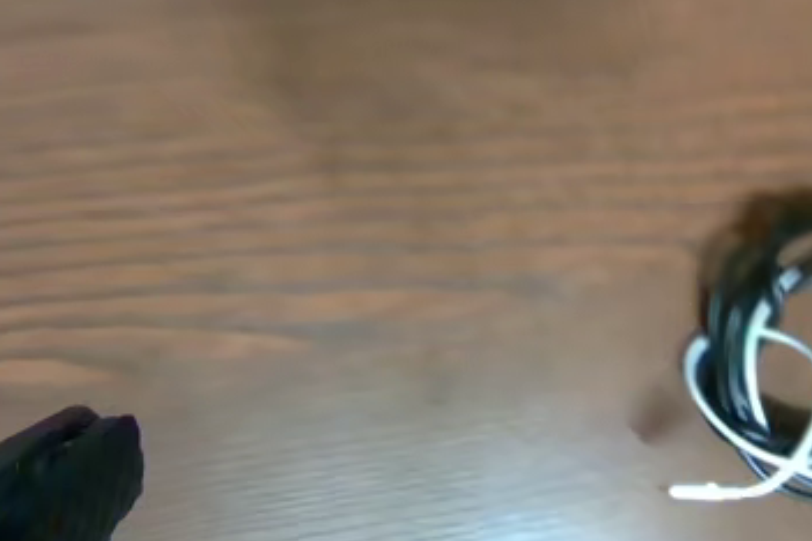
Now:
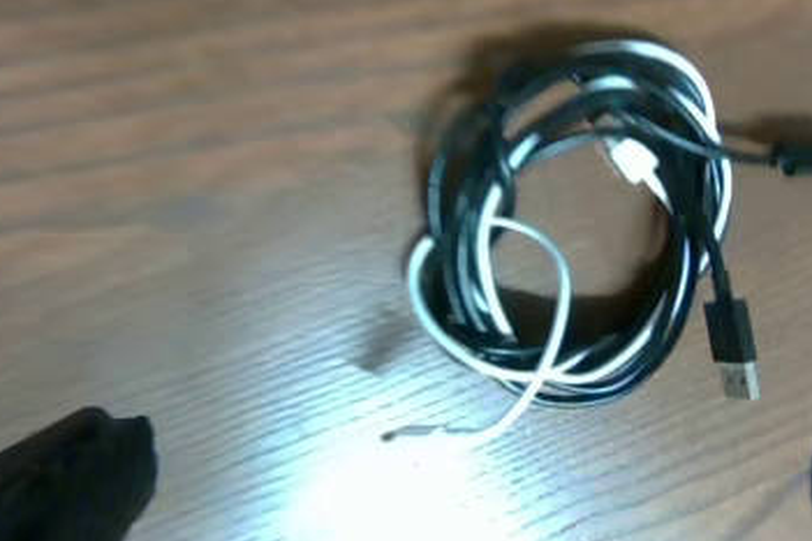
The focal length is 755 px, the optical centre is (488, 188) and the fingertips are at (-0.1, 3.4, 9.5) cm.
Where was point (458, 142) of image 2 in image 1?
[734, 269]
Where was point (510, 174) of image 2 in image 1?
[781, 296]
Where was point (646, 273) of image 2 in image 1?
out of view
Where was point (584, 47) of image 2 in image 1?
out of view
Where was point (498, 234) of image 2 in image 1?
[763, 344]
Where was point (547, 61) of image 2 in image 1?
out of view
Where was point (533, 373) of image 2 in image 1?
[787, 460]
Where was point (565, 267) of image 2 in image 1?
out of view
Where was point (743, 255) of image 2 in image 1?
out of view
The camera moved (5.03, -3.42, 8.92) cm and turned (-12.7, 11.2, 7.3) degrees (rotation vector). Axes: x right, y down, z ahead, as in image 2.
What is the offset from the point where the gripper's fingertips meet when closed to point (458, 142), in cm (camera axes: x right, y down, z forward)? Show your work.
Match in image 1: (734, 269)
Lens distortion: small
Corrected for the turn = (734, 269) rotated by (12.7, -11.2, -7.3) degrees = (577, 79)
Shift in x = 577 - 458 = 119 px
Pixels from centre = 577 - 488 = 89 px
Depth = (focal length * move right - pixels from centre * move ahead) / shift = (755 * 5.03 - 89 * 8.92) / 119 = (3797.65 - 793.88) / 119 = 3003.77 / 119 = 25.2 cm
Right of the camera = (x - centre x) * depth / focal length = (458 - 488) * 25.2 / 755 = -1.0 cm
Down from the camera = (y - centre y) * depth / focal length = (142 - 188) * 25.2 / 755 = -1.5 cm
Offset = (right, down, depth) - fingertips = (-1.0, -1.5, 25.2) - (-0.1, 3.4, 9.5) = (-0.9, -4.9, 15.7) cm
Between the fingers? no
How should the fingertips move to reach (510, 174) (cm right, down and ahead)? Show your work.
Match in image 1: (781, 296)
Lens distortion: small
Corrected for the turn = (781, 296) rotated by (12.7, -11.2, -7.3) degrees = (621, 100)
Shift in x = 621 - 510 = 111 px
Pixels from centre = 621 - 488 = 133 px
Depth = (focal length * move right - pixels from centre * move ahead) / shift = (755 * 5.03 - 133 * 8.92) / 111 = (3797.65 - 1186.36) / 111 = 2611.29 / 111 = 23.5 cm
Right of the camera = (x - centre x) * depth / focal length = (510 - 488) * 23.5 / 755 = 0.7 cm
Down from the camera = (y - centre y) * depth / focal length = (174 - 188) * 23.5 / 755 = -0.4 cm
Offset = (right, down, depth) - fingertips = (0.7, -0.4, 23.5) - (-0.1, 3.4, 9.5) = (0.8, -3.8, 14.0) cm
Between the fingers? no
